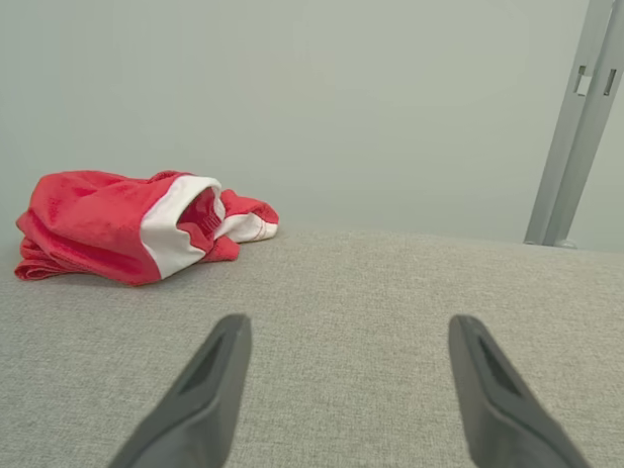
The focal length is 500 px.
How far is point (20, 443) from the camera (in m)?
0.22
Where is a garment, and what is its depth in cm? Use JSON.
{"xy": [116, 226], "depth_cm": 30.8}
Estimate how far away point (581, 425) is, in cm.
24.9
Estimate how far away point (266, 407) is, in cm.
24.5
